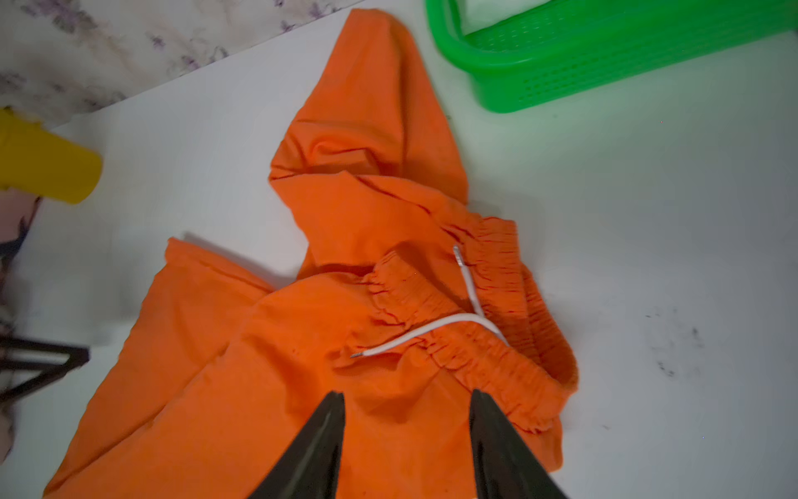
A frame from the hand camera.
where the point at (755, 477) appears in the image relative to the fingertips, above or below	below
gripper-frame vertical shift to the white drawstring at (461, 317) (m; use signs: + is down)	0.045
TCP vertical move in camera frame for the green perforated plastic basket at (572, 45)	up
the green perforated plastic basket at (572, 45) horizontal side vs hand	right
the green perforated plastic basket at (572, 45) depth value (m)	0.193
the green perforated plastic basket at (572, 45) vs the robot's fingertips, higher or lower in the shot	higher
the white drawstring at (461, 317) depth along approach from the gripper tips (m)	0.098
